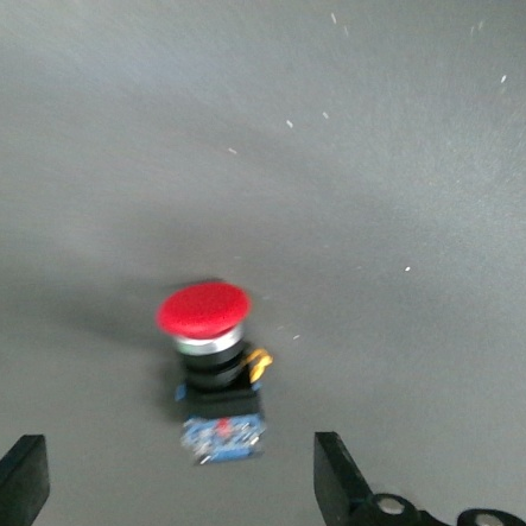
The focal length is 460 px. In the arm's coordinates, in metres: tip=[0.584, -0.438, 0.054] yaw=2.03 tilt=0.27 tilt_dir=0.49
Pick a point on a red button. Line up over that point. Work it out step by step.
Red button: pixel (210, 362)
Going straight down, the gripper lands at: (186, 401)
Offset right in the image ≈ 0.011 m
Offset up in the image ≈ 0.020 m
Image right, in the arm's axes = (cos(yaw), sin(yaw)) = (cos(2.03), sin(2.03)) = (-0.443, 0.896)
Image up, in the arm's axes = (-sin(yaw), cos(yaw)) = (-0.896, -0.443)
Move = offset right × image right + offset up × image up = 0.011 × (-0.443, 0.896) + 0.020 × (-0.896, -0.443) = (-0.023, 0.001) m
Goal = tip + move = (0.584, -0.438) + (-0.023, 0.001) = (0.561, -0.437) m
Distance to move = √((-0.023)² + 0.001²) = 0.023 m
Lined up before moving (within 0.02 m)? 0.023 ≥ 0.02, so no
